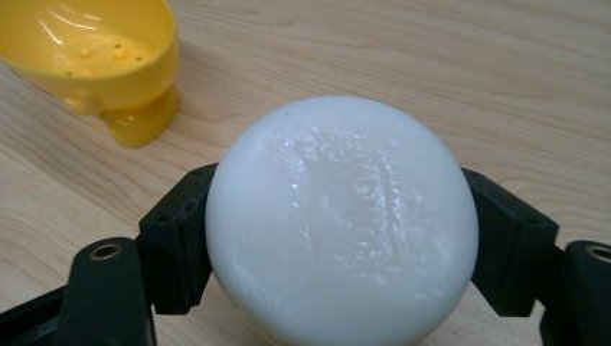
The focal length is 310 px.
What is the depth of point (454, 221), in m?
0.070
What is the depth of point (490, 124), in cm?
18.1
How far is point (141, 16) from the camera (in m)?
0.176
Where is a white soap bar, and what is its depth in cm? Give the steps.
Location: (342, 216)
Edges: (206, 221), (476, 221)
Size in the image = 476 − 206 = 270 px
Physical size ≈ 6.3 cm
Distance = focal length × physical size ÷ size in the image = 310 × 6.3 ÷ 270 = 7.2 cm
